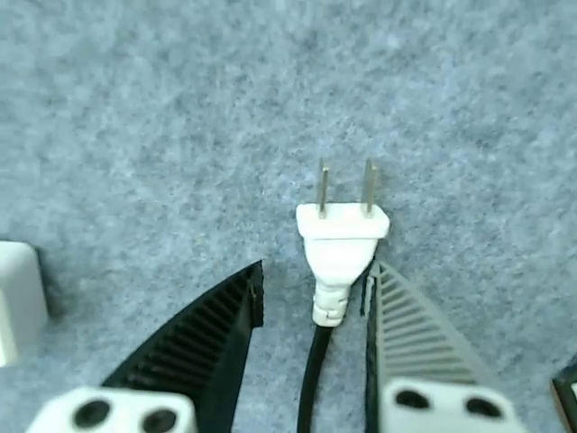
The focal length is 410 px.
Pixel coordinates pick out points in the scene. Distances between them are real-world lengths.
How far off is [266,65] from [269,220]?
42 millimetres

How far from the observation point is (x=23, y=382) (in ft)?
0.460

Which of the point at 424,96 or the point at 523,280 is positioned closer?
the point at 424,96

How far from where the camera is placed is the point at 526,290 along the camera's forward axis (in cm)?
13.4

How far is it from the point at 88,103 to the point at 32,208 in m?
0.035

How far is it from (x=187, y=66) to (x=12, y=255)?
69 mm

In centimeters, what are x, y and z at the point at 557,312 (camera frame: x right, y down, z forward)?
(9.1, 3.2, 13.8)

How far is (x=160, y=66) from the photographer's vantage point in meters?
0.098

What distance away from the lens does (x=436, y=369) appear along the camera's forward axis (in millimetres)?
85

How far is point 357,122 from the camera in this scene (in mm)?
107

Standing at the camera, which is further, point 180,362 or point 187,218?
point 187,218

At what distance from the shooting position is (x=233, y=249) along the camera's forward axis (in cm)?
12.2

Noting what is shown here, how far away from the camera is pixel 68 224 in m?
0.115

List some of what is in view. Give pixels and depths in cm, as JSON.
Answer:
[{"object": "white two-prong plug", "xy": [341, 237], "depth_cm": 11.1}, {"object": "white block", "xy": [19, 301], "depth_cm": 10.9}]

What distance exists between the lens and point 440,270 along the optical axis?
129mm

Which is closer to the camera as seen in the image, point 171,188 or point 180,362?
point 180,362

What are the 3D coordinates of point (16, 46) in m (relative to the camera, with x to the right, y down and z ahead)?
(-0.062, -0.039, 0.093)

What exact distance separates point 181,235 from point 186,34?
0.054m
